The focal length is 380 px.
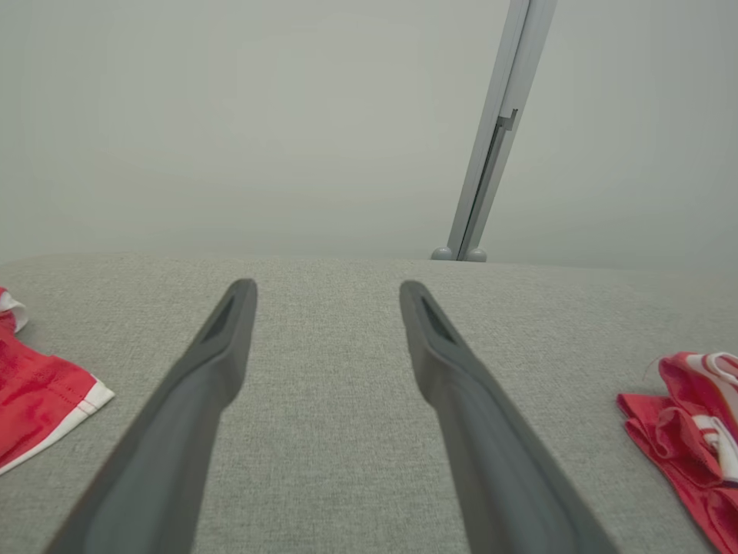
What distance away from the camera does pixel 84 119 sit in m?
0.551

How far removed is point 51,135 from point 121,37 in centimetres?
20.7

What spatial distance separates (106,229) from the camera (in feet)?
2.135

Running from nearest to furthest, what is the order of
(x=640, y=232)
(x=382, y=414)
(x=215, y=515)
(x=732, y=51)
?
1. (x=215, y=515)
2. (x=382, y=414)
3. (x=732, y=51)
4. (x=640, y=232)

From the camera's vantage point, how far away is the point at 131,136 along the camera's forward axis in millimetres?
574

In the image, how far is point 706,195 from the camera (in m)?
0.748

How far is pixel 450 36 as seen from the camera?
0.559 metres

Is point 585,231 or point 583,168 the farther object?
point 585,231

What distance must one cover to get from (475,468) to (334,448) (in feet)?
0.544

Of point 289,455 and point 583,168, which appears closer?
point 289,455

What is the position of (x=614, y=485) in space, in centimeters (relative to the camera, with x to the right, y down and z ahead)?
(13.6, 11.6, 21.7)

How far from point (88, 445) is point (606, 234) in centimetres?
87.2

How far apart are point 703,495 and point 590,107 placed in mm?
617

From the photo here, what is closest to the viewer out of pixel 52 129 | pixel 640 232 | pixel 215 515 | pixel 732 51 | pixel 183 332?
pixel 215 515

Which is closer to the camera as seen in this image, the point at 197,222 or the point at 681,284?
the point at 681,284

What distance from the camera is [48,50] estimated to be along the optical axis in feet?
1.623

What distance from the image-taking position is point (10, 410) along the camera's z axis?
0.620ft

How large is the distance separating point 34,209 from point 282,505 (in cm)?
74.6

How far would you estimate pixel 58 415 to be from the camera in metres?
0.196

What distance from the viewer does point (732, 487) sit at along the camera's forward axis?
20.4 cm

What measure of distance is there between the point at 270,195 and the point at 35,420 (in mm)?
517

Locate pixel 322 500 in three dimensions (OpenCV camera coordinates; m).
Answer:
(-0.023, 0.112, 0.187)

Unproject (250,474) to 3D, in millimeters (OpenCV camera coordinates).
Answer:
(-62, 103, 193)
